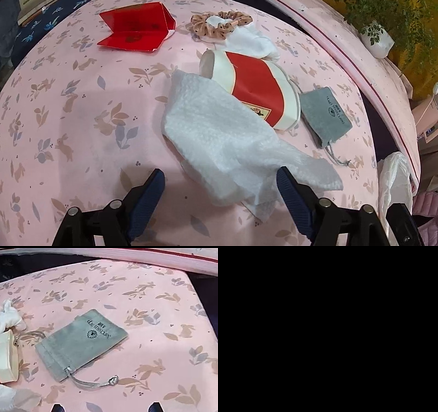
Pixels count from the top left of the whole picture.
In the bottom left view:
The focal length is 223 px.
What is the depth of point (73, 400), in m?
0.22
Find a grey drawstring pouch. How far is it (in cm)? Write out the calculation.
Pixel: (83, 340)
Edges: (54, 378), (125, 331)
Apparent size = sqrt((125 - 54)^2 + (378 - 331)^2) = 85 px
Actual size ≈ 9.7 cm
Depth = focal length * actual size / apparent size = 223 * 9.7 / 85 = 25.4 cm
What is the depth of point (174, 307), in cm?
27.8
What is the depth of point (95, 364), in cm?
24.4
